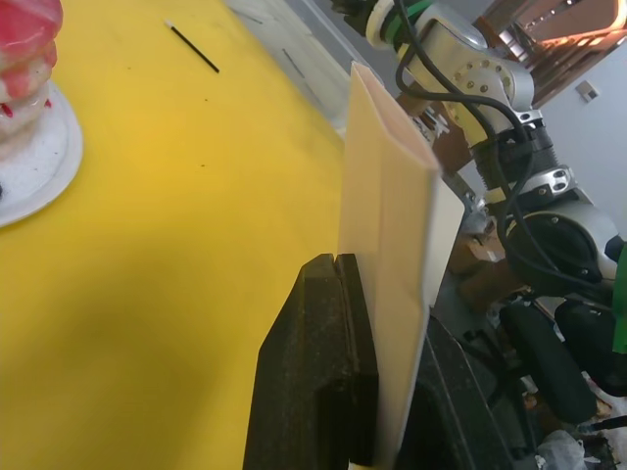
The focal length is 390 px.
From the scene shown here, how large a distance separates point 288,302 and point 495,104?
30.5cm

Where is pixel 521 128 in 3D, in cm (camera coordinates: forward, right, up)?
(31.5, 16.9, 9.2)

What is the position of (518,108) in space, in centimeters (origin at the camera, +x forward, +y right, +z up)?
(32.0, 16.9, 11.0)

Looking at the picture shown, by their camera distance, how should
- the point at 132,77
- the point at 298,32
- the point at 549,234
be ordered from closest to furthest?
the point at 132,77
the point at 549,234
the point at 298,32

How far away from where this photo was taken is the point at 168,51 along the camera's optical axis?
0.951ft

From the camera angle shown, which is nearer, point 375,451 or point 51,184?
point 375,451

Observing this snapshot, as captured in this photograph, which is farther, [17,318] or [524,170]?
[524,170]

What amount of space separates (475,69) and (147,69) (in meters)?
0.254

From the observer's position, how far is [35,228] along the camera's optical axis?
154 mm

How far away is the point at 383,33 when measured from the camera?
0.352 meters

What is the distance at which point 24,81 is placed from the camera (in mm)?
131

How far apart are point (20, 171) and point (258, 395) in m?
0.145

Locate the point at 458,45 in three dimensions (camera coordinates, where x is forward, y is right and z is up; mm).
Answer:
(318, 118, 161)

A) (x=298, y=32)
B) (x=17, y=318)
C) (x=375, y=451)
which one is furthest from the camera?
(x=298, y=32)

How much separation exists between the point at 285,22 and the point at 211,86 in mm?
320

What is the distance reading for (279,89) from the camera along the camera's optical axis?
383 millimetres

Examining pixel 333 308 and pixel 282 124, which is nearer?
pixel 333 308

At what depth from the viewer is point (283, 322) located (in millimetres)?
68

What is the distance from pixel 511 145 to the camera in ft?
1.064

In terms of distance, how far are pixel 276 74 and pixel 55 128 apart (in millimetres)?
270

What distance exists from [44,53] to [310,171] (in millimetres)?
210

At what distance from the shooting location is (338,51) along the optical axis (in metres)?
0.608

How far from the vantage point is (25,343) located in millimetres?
129
